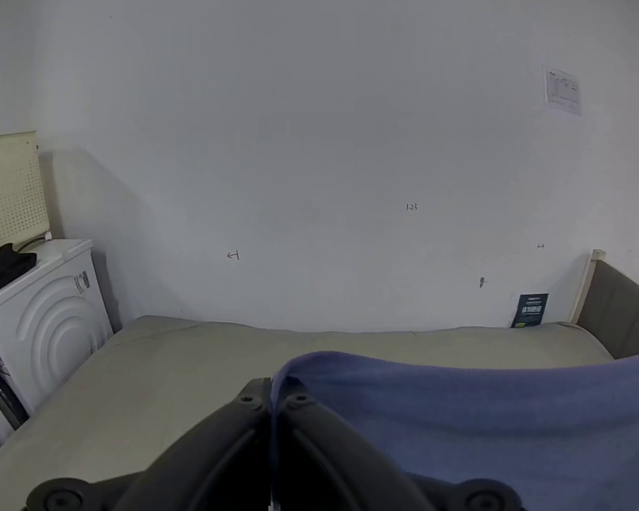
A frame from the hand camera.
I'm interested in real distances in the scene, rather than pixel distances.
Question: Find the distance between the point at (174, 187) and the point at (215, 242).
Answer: About 26.3 cm, straight-line.

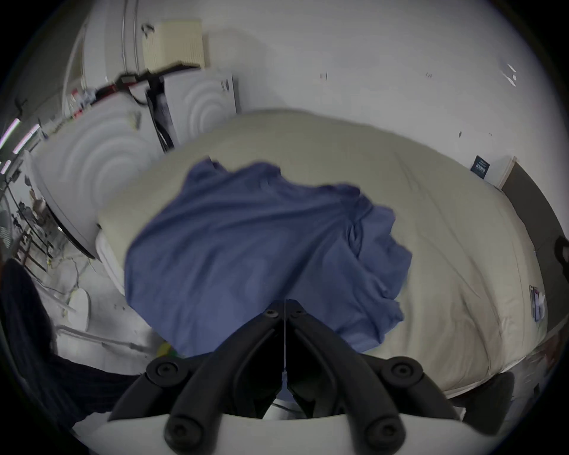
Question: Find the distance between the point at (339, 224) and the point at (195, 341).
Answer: About 26.5 cm, straight-line.

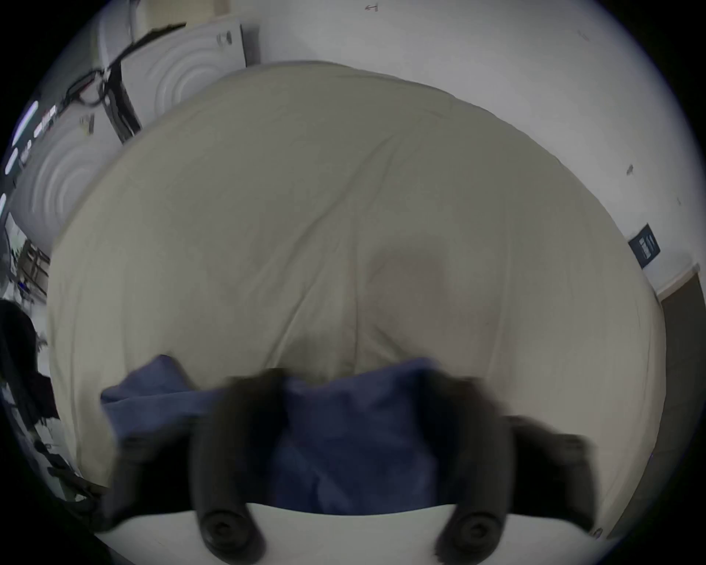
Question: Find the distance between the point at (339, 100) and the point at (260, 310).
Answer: About 31.2 cm, straight-line.

